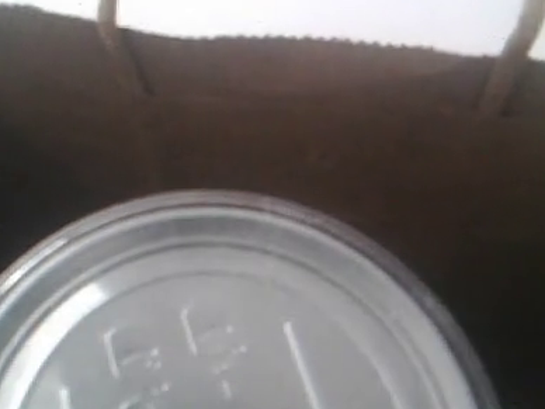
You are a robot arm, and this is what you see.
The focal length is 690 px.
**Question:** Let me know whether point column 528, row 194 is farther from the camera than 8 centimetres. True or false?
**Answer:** true

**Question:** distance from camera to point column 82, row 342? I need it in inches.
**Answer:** 3.3 inches

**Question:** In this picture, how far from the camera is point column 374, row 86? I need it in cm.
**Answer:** 13.4 centimetres

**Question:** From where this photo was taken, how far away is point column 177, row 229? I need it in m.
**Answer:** 0.089 metres

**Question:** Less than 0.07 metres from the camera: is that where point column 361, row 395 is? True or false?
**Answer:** false

